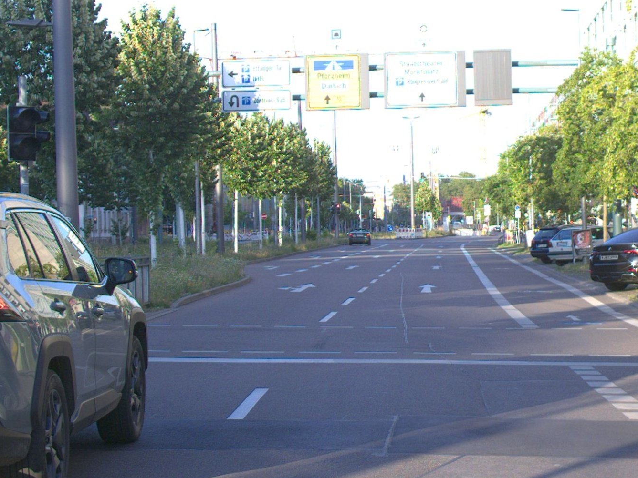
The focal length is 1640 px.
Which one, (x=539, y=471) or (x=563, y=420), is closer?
(x=539, y=471)

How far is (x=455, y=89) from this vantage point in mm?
55504

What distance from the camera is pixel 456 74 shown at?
182 feet

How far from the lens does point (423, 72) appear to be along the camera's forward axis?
55.6m

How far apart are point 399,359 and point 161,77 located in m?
25.2

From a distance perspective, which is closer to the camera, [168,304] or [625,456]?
[625,456]

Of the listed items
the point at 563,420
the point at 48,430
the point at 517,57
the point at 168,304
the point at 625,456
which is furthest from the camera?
the point at 517,57

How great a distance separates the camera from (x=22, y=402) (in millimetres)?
7676

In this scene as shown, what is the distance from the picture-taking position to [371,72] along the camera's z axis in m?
55.8

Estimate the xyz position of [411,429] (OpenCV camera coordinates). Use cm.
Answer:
(67, 138, 1193)

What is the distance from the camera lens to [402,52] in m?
55.8

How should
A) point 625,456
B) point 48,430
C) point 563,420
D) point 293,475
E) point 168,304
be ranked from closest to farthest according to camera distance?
point 48,430, point 293,475, point 625,456, point 563,420, point 168,304

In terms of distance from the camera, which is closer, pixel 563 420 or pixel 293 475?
pixel 293 475

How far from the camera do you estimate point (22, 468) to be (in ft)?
25.3

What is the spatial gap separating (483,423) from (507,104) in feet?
144

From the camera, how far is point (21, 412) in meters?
7.67

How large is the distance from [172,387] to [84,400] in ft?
20.7

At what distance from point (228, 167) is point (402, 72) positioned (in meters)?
10.5

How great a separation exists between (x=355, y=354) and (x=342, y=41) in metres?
37.7

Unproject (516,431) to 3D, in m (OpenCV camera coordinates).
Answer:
(1.42, 1.38, 11.81)

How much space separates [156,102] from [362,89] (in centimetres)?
1312

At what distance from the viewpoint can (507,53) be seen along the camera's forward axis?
55.4 meters

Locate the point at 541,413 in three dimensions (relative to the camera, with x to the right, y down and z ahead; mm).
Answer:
(1789, 1397, 13107)
